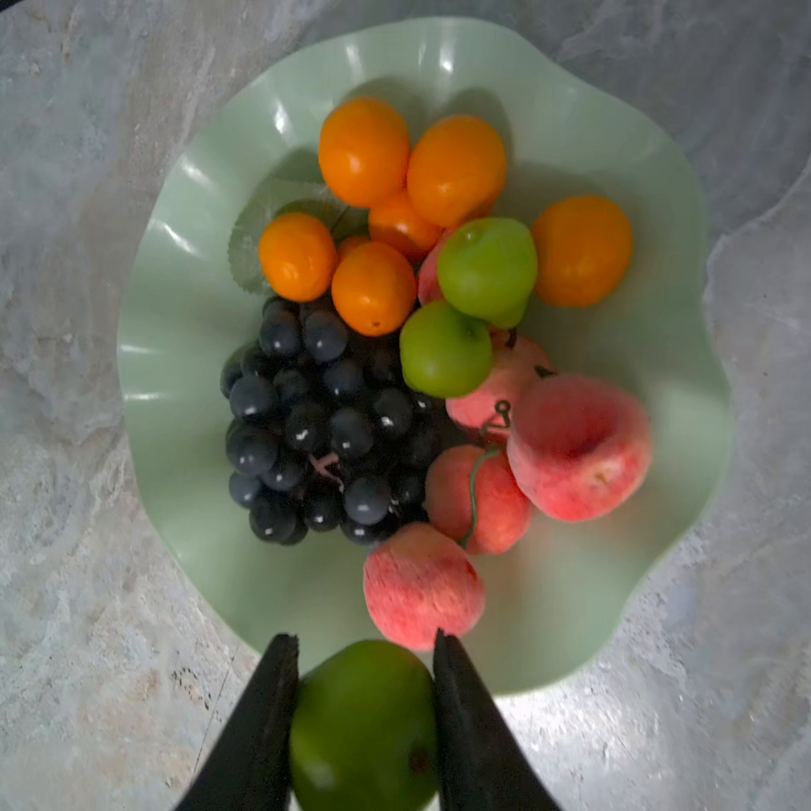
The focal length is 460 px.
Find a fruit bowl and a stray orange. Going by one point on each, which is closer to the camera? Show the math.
Fruit bowl: at (584, 144), depth ≈ 13.7 cm
Stray orange: at (373, 288), depth ≈ 16.6 cm
Compare the depths: 13.7 < 16.6
Closer: fruit bowl
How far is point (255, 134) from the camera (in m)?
0.182
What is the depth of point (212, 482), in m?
0.210
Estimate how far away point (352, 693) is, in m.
0.083
